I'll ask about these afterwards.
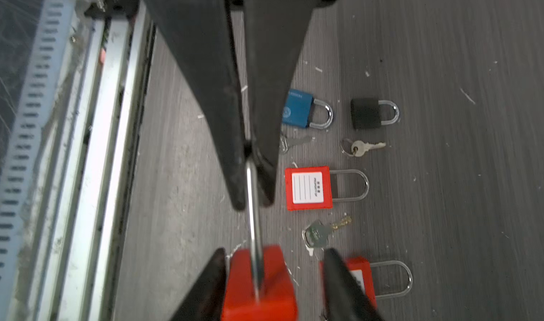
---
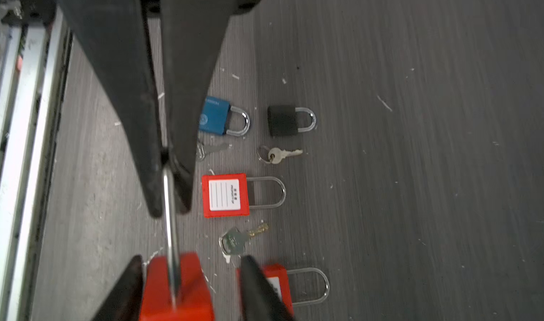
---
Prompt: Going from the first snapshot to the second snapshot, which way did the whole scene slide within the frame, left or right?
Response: left

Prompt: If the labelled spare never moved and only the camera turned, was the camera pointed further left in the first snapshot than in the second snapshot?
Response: yes

